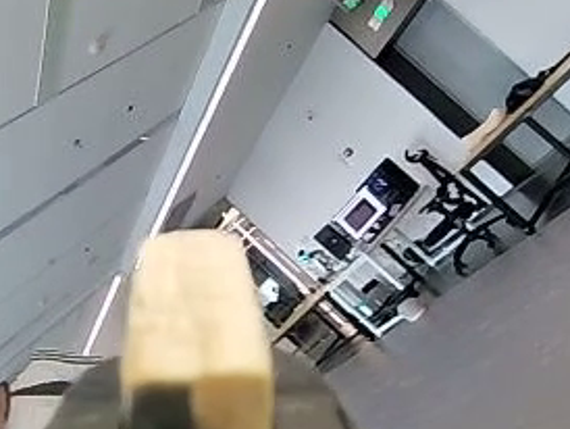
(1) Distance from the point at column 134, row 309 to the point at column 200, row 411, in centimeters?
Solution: 1.7 cm
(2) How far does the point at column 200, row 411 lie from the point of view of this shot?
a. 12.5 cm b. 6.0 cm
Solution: b
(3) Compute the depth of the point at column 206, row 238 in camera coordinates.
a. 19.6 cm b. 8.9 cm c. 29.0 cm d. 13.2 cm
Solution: b
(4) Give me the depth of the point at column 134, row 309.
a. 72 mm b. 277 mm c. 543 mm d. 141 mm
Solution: a
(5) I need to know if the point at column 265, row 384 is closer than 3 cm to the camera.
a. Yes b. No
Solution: b
